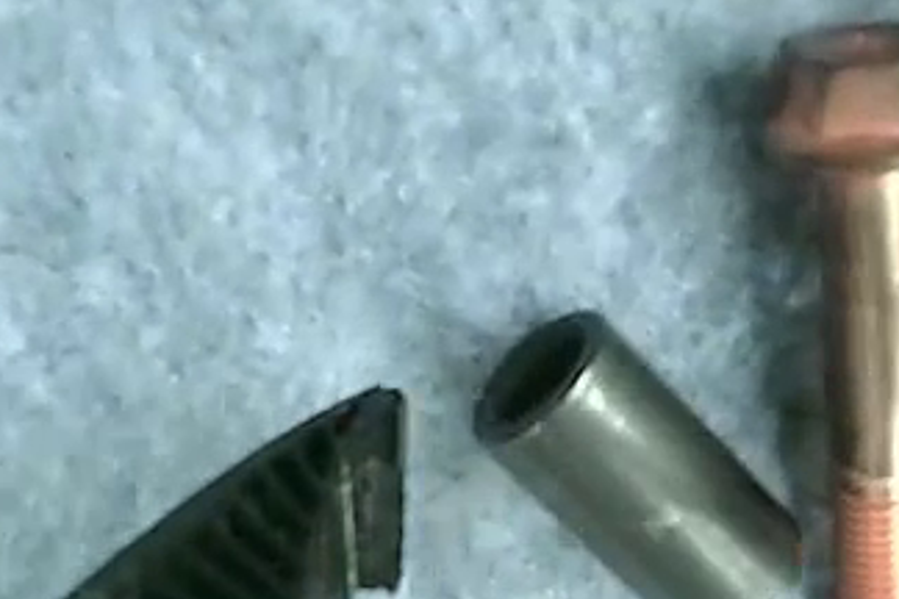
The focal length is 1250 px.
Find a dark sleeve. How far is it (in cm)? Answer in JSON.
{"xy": [645, 475], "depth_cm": 12.1}
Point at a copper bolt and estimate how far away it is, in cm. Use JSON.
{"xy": [872, 331], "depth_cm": 12.4}
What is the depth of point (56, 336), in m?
0.13
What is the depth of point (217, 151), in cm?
12.3
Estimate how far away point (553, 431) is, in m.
0.12
